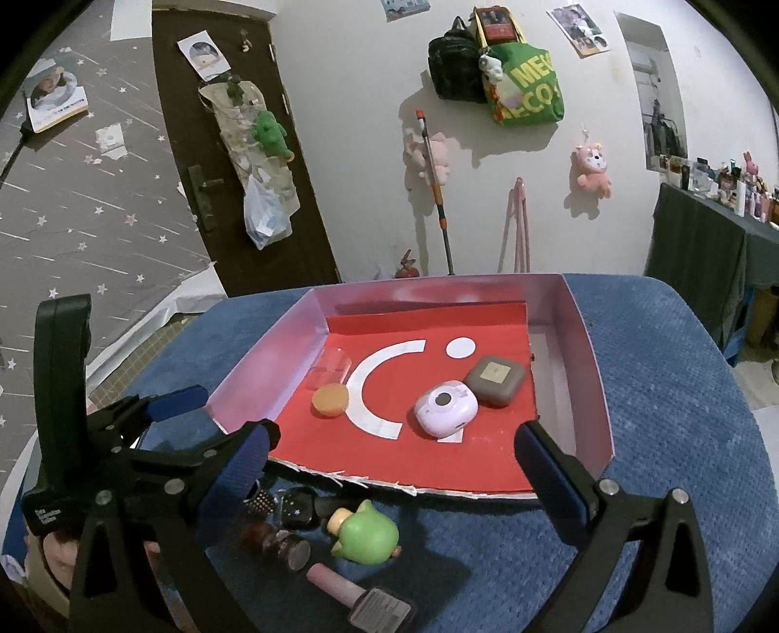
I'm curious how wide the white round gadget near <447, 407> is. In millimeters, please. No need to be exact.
51 millimetres
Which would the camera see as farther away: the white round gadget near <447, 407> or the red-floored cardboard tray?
the red-floored cardboard tray
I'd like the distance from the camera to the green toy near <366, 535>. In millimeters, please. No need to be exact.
155 millimetres
